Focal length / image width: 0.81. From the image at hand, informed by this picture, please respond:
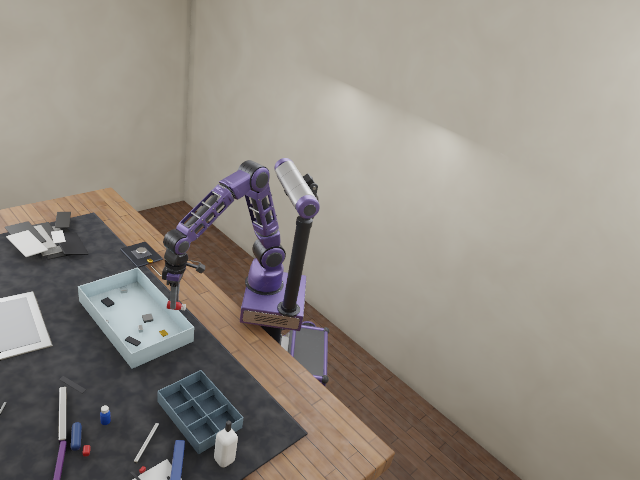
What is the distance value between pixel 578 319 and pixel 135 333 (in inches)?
68.37

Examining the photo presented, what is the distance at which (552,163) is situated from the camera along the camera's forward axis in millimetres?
2030

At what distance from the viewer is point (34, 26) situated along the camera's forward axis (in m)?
2.881

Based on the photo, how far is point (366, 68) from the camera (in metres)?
2.553

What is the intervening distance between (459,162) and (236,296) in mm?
1681

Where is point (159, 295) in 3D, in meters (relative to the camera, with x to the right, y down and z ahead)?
(-0.625, 0.216, 2.033)

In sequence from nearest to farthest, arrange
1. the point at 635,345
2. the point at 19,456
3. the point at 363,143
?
the point at 19,456, the point at 635,345, the point at 363,143

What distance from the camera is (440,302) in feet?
8.554

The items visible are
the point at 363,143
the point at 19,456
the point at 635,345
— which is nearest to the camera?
the point at 19,456

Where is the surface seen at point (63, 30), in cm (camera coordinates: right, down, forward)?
(-147.0, -120.0, 299.2)

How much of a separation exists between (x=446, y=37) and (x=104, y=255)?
1.737 metres

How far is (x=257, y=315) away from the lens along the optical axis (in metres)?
2.001

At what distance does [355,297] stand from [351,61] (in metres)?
1.305

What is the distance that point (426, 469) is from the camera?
249.2 cm

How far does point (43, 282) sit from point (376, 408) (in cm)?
171.1

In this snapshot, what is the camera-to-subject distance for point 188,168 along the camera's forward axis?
403.4 centimetres

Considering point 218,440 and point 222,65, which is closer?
point 218,440

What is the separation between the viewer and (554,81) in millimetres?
1945

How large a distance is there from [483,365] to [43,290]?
1.968m

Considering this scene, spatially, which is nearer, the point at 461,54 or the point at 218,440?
the point at 218,440

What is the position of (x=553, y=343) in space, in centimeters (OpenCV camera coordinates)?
(99.6, 44.1, 222.7)

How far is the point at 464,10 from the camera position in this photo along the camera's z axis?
2121 mm

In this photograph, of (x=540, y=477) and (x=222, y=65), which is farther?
(x=222, y=65)
